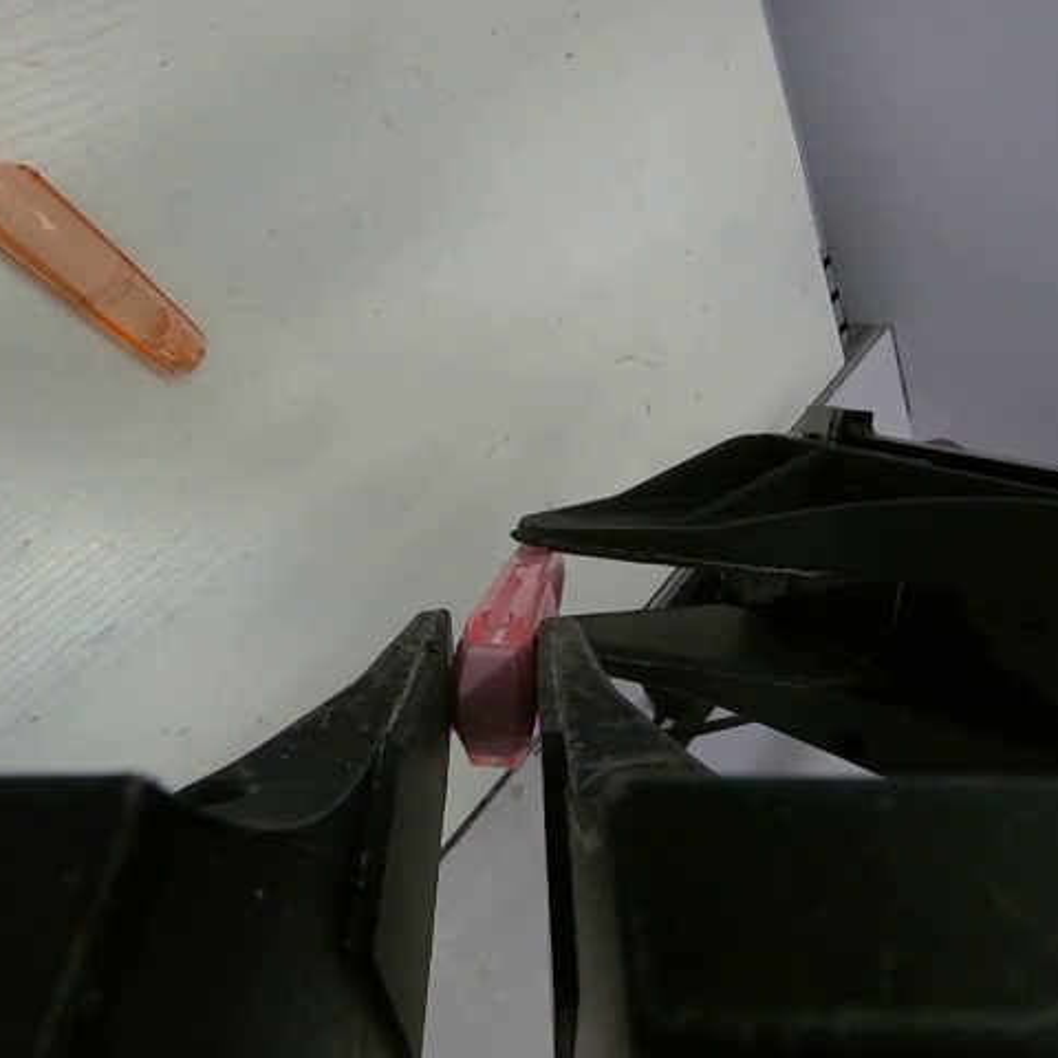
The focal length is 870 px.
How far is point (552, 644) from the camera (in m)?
0.126
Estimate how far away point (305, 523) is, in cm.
37.6
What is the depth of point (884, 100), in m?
0.602
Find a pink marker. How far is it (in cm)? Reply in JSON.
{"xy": [492, 721], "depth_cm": 13.0}
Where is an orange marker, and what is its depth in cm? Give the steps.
Location: (18, 210)
Opposite edges: (15, 257), (65, 200)
Apparent size = sqrt((65 - 15)**2 + (257 - 200)**2) = 76 px
Physical size ~ 2.5 cm
Depth = focal length * physical size / apparent size = 870 * 2.5 / 76 = 28.6 cm
